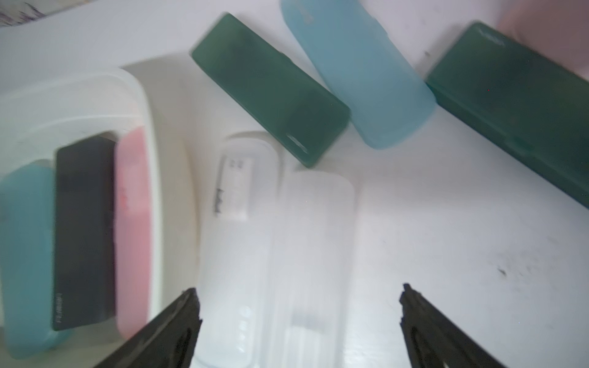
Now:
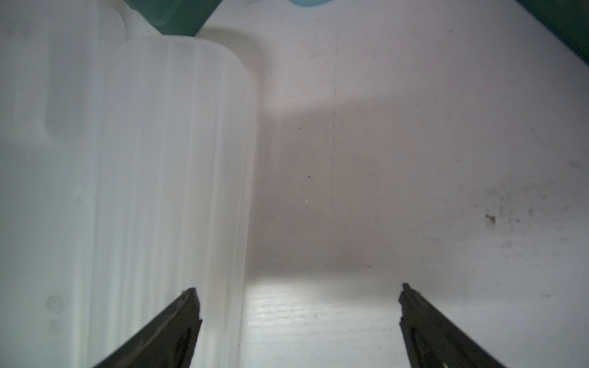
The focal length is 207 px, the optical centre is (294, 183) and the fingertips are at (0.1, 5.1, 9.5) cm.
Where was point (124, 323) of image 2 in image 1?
[281, 331]
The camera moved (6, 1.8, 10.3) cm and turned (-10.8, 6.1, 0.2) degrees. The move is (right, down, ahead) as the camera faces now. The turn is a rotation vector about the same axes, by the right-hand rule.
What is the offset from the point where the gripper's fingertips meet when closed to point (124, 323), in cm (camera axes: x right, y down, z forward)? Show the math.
Same point in image 1: (281, 331)
Lens distortion: small
With the camera's turn undone = (281, 331) rotated by (10.8, -6.1, -0.2) degrees = (262, 280)
Disparity in x = 262 − 124 = 138 px
Pixels from centre = 262 − 294 = -32 px
Depth = (focal length × move right − pixels from centre × move ahead) / disparity = (207 × 6 − (-32) × 10.3) / 138 = (1242 − (-329.6)) / 138 = 1571.6 / 138 = 11.4 cm
Right of the camera ≈ -9.4 cm
Down from the camera ≈ 7.3 cm
Offset = (right, down, depth) − fingertips = (-9.4, 7.3, 11.4) − (0.1, 5.1, 9.5) = (-9.5, 2.2, 1.9) cm
Would the fingertips close on that exact spot? no
